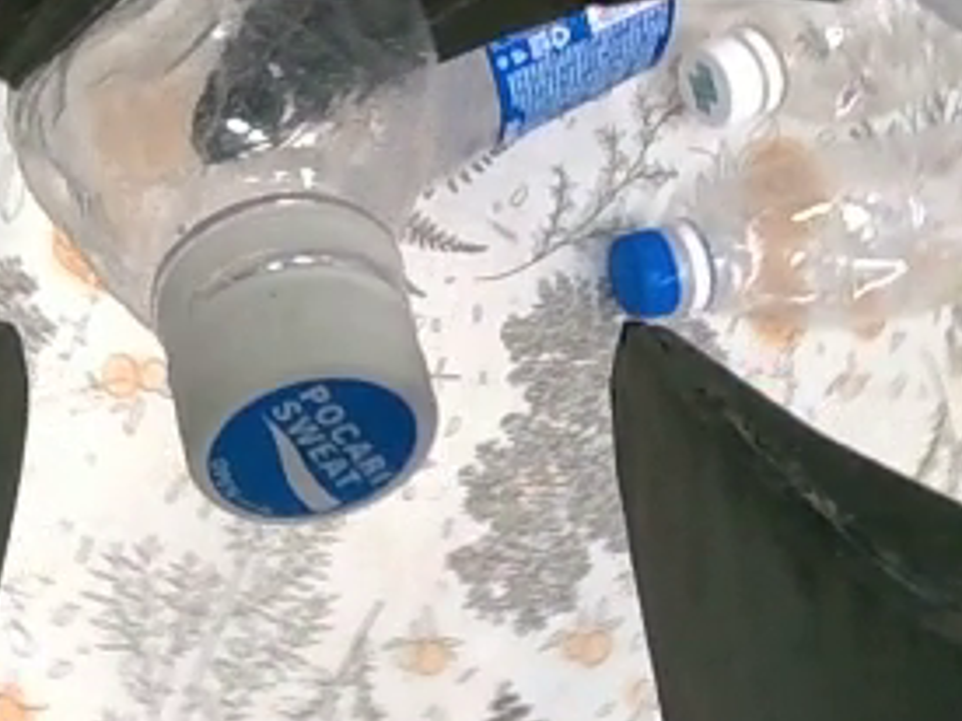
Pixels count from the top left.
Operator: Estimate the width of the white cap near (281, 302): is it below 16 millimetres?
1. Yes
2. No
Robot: 2
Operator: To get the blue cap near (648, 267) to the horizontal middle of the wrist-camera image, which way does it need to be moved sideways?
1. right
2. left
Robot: 2
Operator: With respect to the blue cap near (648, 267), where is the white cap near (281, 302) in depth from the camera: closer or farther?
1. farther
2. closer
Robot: 2
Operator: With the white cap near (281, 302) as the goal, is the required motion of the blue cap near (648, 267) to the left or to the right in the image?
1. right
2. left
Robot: 2
